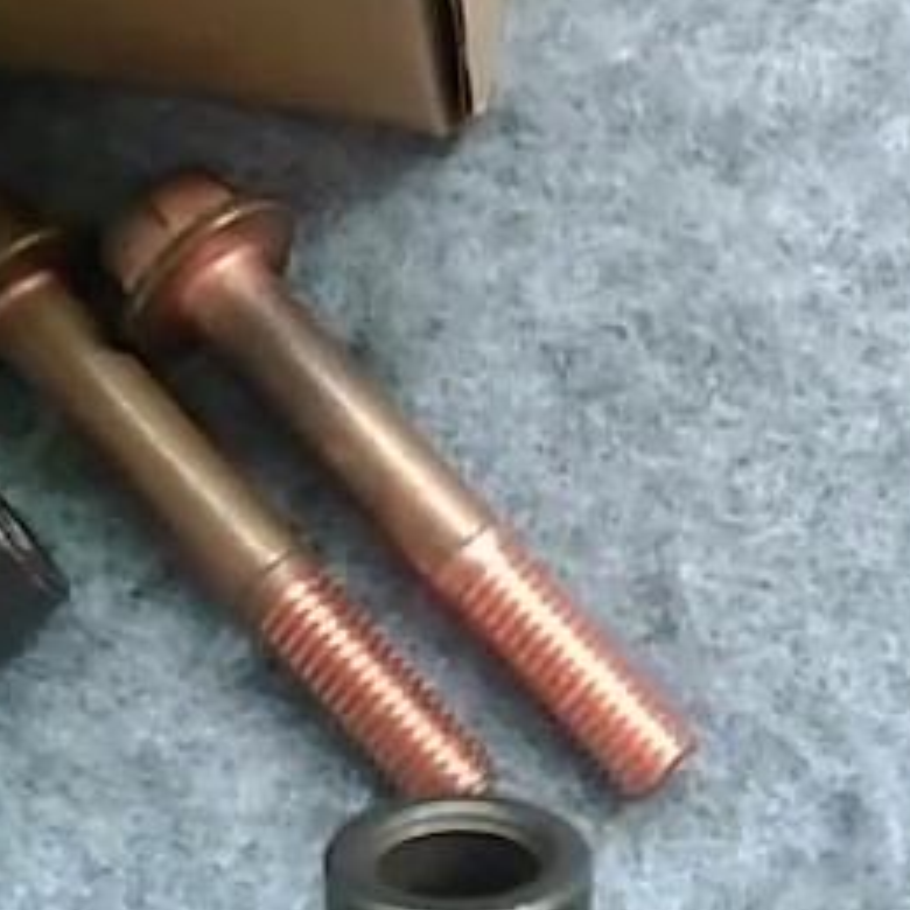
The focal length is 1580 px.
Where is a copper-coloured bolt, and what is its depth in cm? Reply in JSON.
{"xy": [194, 257], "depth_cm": 15.0}
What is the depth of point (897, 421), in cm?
16.2
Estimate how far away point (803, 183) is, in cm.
16.5
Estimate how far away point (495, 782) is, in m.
0.156
